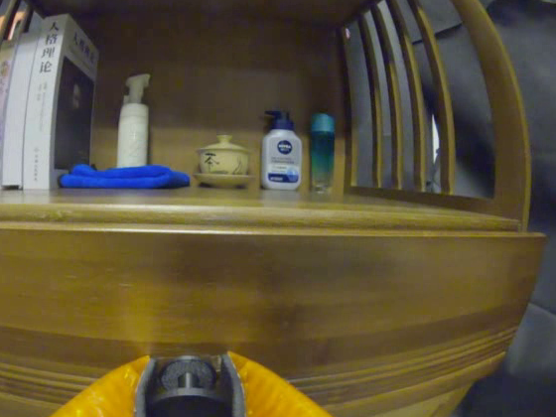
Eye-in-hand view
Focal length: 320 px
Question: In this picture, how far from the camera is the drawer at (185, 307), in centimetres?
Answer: 13.6

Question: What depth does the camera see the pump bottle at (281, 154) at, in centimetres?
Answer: 57.0

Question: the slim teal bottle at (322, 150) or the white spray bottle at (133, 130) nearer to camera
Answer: white spray bottle

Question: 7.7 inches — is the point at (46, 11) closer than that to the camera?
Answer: No.

